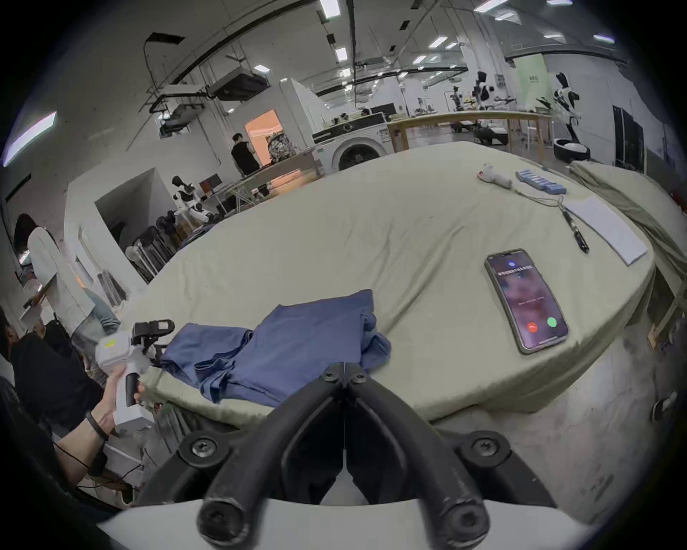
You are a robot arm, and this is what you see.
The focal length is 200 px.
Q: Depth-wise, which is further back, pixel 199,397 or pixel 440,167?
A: I think pixel 440,167.
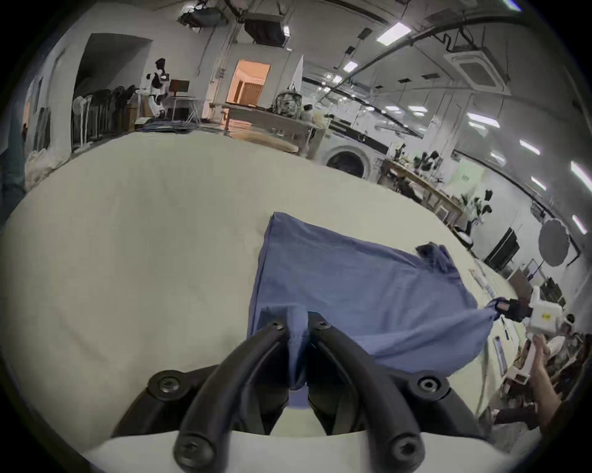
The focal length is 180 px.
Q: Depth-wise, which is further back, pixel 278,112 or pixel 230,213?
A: I think pixel 278,112.
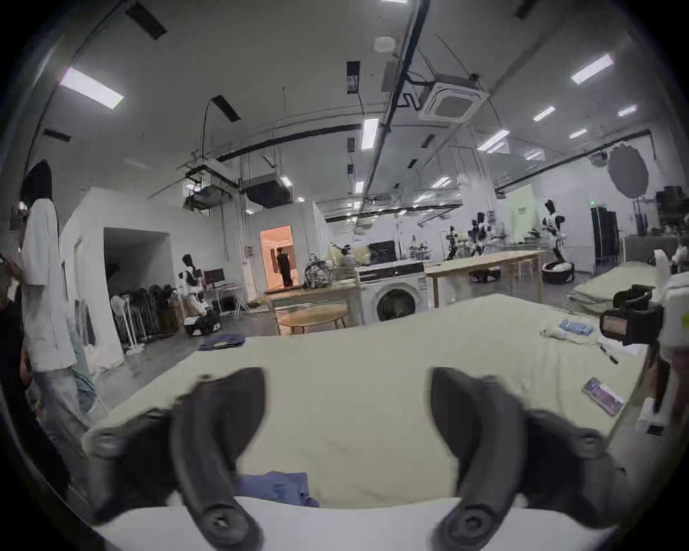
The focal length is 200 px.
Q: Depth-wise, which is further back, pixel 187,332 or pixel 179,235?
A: I think pixel 179,235.
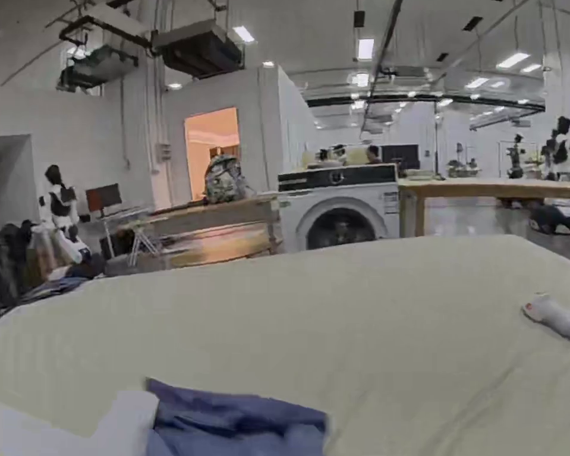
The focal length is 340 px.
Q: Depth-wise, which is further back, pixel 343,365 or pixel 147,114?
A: I think pixel 147,114.
